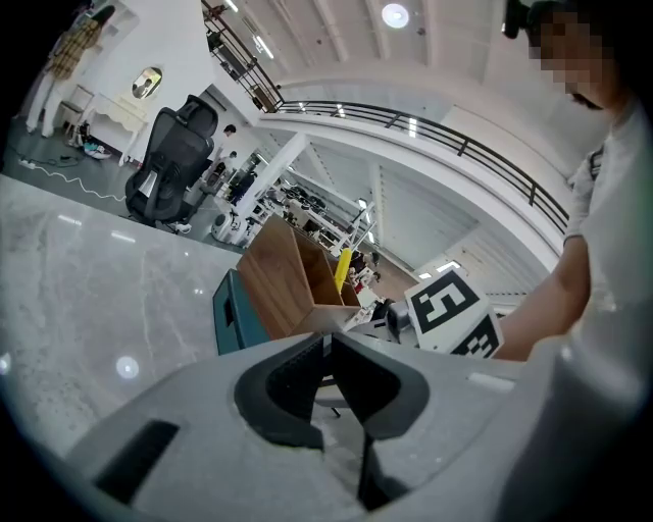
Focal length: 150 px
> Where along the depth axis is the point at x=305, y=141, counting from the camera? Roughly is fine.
Close to 268 centimeters.
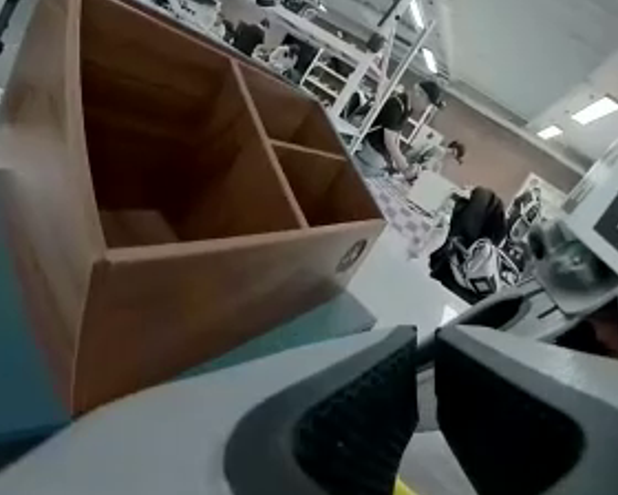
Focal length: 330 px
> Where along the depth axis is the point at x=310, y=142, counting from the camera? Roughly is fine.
Close to 27 centimeters.
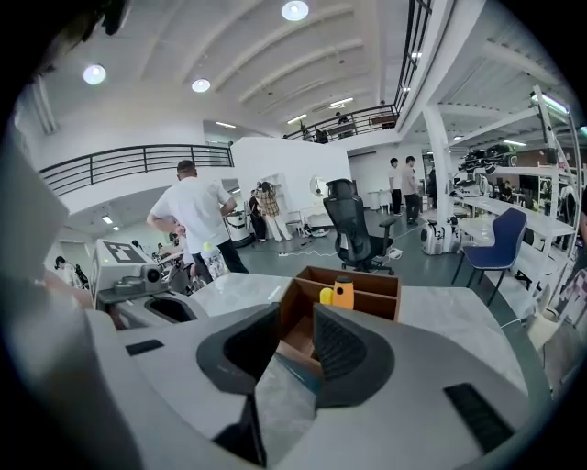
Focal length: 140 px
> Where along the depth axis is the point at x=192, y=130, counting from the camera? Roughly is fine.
Close to 327 centimeters.
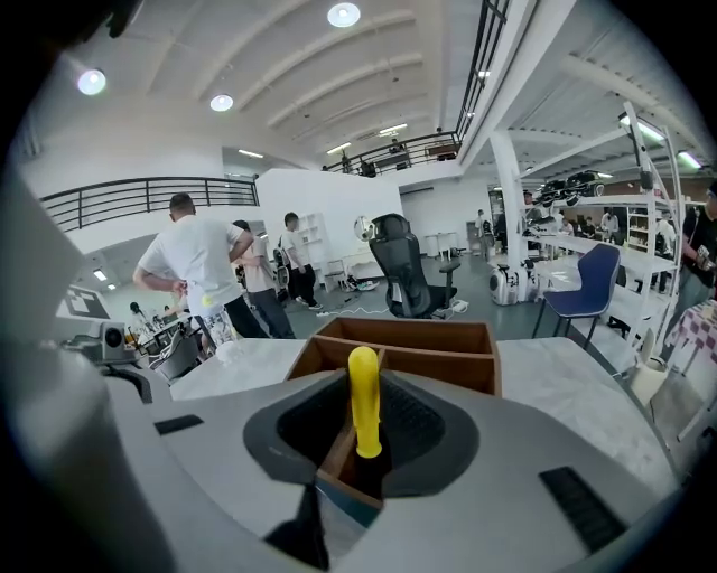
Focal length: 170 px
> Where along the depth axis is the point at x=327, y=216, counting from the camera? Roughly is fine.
Close to 380 centimeters.
